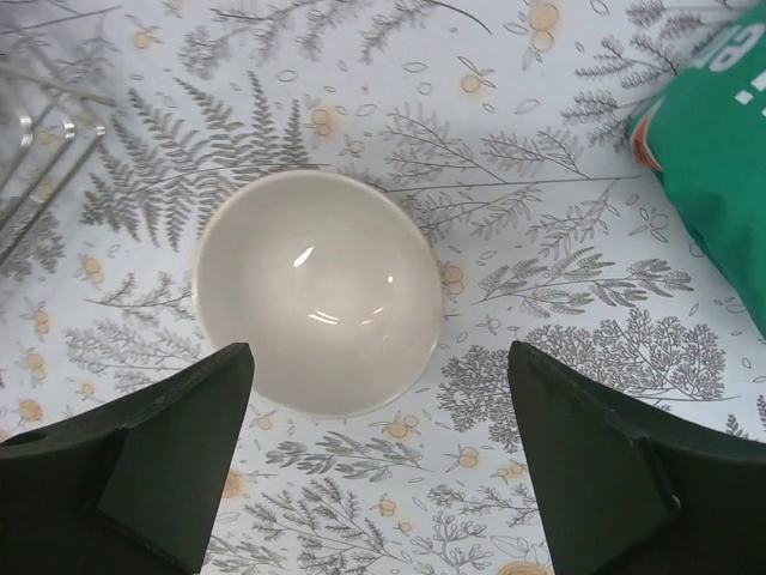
Input: Please report the distance between the fingertips and the white bowl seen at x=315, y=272.
Output: 0.122 metres.
Input: Along the approach direction, how far must the gripper still advance to reach the dish rack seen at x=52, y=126?
Output: 0.168 metres.
Input: How far does the dish rack sit to either side of the jaws?
Output: Left 0.194 metres.
